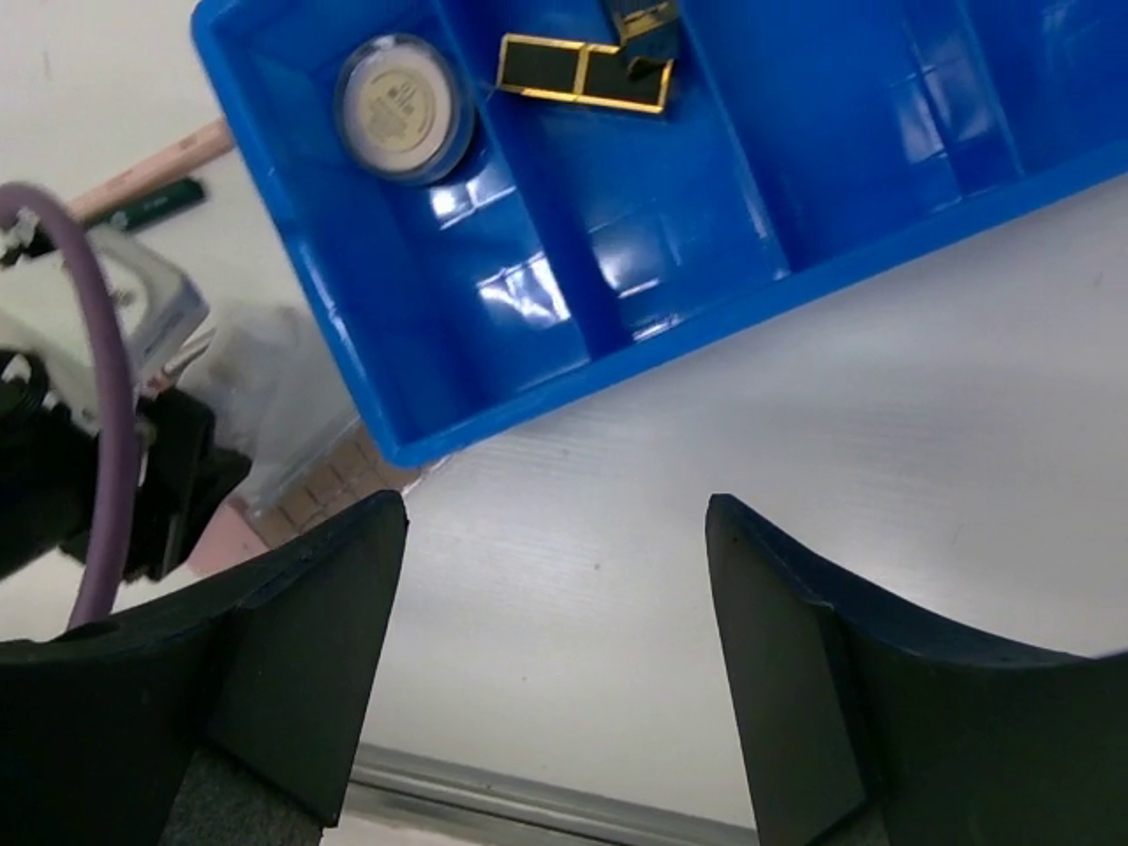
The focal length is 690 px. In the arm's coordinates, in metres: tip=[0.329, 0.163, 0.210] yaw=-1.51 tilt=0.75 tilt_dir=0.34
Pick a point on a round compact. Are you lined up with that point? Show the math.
Round compact: at (406, 113)
Where the gripper would land if lowered vertically: (667, 396)
Offset right in the image ≈ -0.114 m
Offset up in the image ≈ 0.128 m
Image right, in the arm's axes = (cos(yaw), sin(yaw)) = (cos(-1.51), sin(-1.51)) = (0.061, -0.998)
Image up, in the arm's axes = (-sin(yaw), cos(yaw)) = (0.998, 0.061)
Move = offset right × image right + offset up × image up = -0.114 × (0.061, -0.998) + 0.128 × (0.998, 0.061) = (0.121, 0.122) m
Goal = tip + move = (0.329, 0.163) + (0.121, 0.122) = (0.450, 0.285) m
Distance to move = √(0.121² + 0.122²) = 0.172 m
Lined up (within 0.02 m)? 0.172 ≥ 0.02, so no
